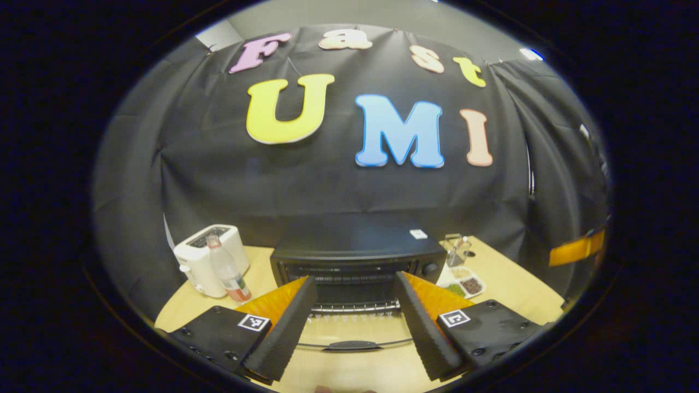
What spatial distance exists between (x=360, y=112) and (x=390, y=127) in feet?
0.422

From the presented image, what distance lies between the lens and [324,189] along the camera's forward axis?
0.608 m

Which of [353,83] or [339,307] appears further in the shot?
[353,83]

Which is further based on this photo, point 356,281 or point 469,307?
point 356,281

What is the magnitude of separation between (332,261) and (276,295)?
0.193m

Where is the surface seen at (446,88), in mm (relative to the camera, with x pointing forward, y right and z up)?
(551, 450, 586)

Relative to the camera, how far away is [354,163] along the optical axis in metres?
0.595

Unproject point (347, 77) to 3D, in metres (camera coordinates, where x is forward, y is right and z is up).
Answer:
(0.526, -0.010, 0.543)

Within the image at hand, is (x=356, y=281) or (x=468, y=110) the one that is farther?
(x=468, y=110)

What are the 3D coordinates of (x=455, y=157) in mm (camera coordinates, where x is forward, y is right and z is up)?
(615, 441, 201)

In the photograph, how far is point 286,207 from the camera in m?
0.608

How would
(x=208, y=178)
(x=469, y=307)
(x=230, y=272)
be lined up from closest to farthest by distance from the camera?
(x=469, y=307) < (x=230, y=272) < (x=208, y=178)

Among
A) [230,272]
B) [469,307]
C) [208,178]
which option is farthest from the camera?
[208,178]

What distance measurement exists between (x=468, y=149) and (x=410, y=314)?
792mm

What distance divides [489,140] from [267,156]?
3.250 ft

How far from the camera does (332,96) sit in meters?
0.537

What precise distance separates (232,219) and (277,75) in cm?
70.3

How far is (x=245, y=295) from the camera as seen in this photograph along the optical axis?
0.974ft

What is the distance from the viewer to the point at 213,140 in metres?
0.497

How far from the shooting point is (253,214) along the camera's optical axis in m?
0.599

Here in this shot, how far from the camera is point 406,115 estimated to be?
57.1cm

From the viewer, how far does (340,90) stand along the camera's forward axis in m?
0.535

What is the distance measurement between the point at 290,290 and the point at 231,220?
2.136 ft
